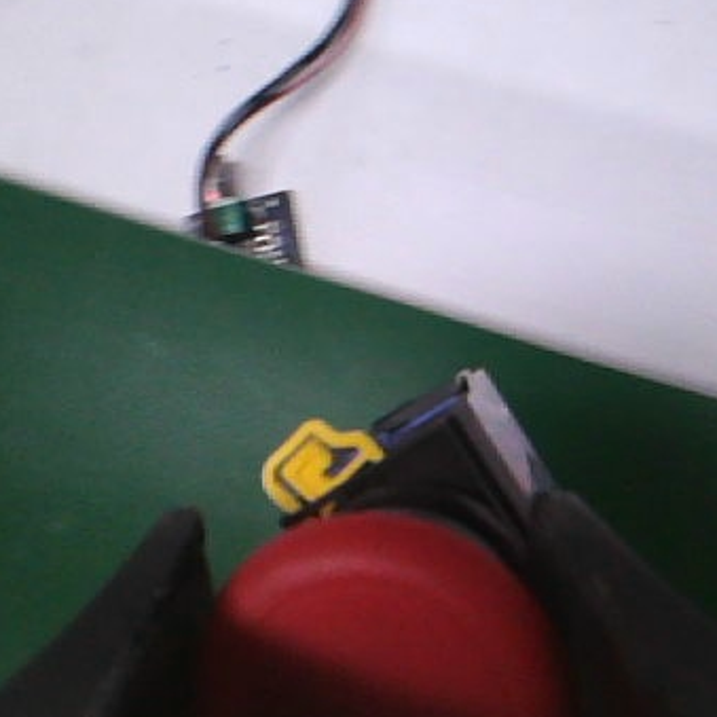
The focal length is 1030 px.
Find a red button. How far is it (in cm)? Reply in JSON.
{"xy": [388, 684], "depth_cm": 9.0}
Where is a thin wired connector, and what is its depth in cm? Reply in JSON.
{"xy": [303, 72], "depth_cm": 31.8}
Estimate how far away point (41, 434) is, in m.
0.262
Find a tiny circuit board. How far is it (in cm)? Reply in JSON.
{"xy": [250, 218], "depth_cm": 31.3}
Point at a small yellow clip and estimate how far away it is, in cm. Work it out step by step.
Location: (318, 464)
Opposite edges: (266, 495), (358, 430)
Span in the image = √((358 − 266)² + (495 − 430)²) = 113 px
True span ≈ 1.6 cm
Depth = focal length × true span / span in the image = 1030 × 1.6 / 113 = 14.6 cm
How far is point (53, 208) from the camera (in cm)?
26.3
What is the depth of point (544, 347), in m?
0.241
